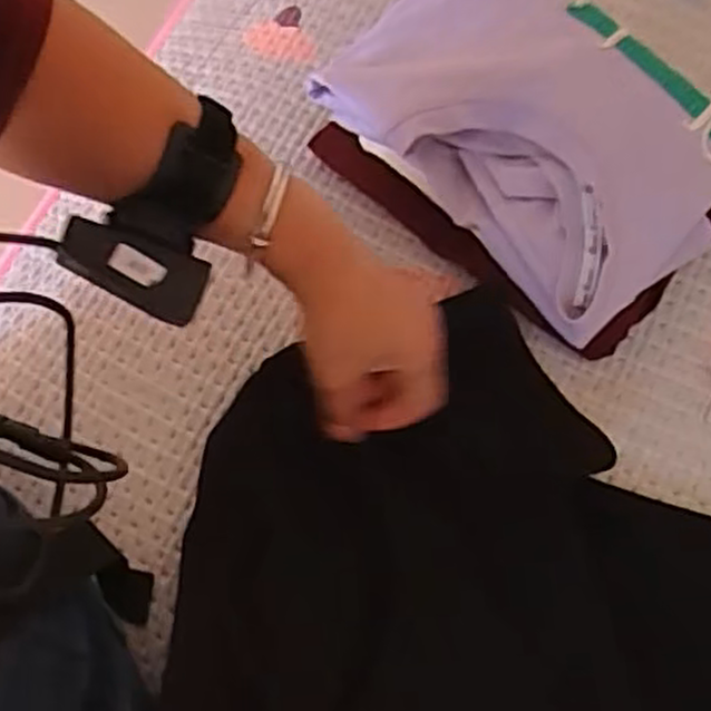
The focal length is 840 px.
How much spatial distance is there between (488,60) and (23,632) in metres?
0.407

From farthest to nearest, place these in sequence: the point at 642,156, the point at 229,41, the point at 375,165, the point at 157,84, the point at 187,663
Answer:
the point at 229,41 > the point at 375,165 > the point at 642,156 > the point at 187,663 > the point at 157,84

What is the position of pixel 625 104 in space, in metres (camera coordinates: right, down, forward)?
(0.158, -0.147, 0.511)

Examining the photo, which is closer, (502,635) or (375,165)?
(502,635)

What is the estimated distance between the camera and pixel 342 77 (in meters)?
0.537

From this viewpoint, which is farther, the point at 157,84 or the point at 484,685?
the point at 484,685

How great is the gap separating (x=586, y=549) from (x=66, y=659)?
0.298 meters

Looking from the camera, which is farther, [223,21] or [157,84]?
[223,21]

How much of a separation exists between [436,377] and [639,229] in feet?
0.526

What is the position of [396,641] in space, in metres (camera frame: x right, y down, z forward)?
(0.023, 0.165, 0.485)

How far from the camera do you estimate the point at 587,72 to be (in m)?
0.513

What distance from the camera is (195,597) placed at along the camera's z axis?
1.585 ft

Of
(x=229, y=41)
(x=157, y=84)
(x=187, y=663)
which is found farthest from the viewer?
(x=229, y=41)

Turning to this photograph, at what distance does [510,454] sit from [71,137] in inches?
12.19

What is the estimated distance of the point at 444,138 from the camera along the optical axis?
0.521 meters

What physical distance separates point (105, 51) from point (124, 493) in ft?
0.885

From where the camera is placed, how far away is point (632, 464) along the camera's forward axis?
1.811 feet

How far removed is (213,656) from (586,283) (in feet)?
1.000

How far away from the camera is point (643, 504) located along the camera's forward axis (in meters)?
0.529

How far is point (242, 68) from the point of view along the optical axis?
2.083 feet

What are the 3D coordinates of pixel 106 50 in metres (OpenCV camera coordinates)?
(-0.106, -0.129, 0.356)

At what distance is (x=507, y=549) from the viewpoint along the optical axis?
50.2 centimetres

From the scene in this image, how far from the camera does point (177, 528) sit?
519mm
